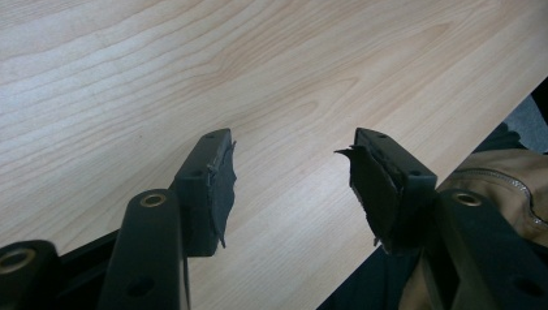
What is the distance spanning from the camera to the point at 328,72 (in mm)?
238

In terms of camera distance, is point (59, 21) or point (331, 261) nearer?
point (59, 21)

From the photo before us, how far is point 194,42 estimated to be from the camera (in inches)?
7.93

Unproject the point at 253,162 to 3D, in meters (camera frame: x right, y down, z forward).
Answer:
(-0.015, 0.005, 0.205)

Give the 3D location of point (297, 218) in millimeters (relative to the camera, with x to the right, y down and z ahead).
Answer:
(17, 47, 211)

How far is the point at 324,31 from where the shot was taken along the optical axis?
0.794 feet

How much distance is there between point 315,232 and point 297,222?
0.056 feet

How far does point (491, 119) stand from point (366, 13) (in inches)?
7.08

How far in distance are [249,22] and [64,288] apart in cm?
20.7

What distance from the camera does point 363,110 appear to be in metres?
0.246

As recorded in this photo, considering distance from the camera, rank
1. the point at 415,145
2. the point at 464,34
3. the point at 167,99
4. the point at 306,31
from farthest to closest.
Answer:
the point at 464,34 → the point at 415,145 → the point at 306,31 → the point at 167,99

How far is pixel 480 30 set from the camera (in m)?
0.318

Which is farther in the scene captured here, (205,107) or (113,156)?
(205,107)

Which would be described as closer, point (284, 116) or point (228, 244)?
point (228, 244)

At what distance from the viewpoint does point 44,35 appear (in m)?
0.170

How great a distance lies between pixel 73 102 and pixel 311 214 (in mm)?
175

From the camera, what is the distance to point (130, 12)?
0.189 m

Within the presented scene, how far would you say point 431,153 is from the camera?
0.266m

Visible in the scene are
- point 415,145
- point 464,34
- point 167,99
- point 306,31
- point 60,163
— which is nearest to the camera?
point 60,163

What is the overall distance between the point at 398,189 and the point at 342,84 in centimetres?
17.9

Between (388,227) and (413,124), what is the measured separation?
0.210 meters

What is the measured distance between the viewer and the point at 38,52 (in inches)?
6.59

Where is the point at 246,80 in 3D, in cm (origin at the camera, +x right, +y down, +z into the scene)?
(-2.0, -5.6, 21.1)
